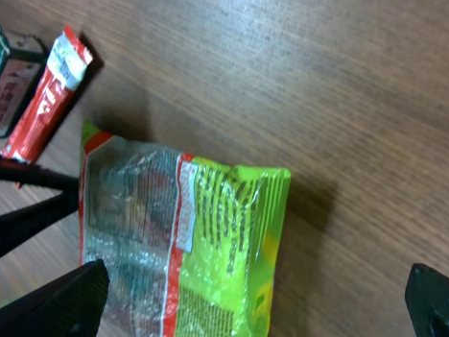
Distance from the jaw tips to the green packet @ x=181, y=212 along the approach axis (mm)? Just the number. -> 71
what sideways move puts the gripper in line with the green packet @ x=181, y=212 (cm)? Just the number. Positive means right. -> -4.1
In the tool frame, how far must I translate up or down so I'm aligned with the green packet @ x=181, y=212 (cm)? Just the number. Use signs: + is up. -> -2.4
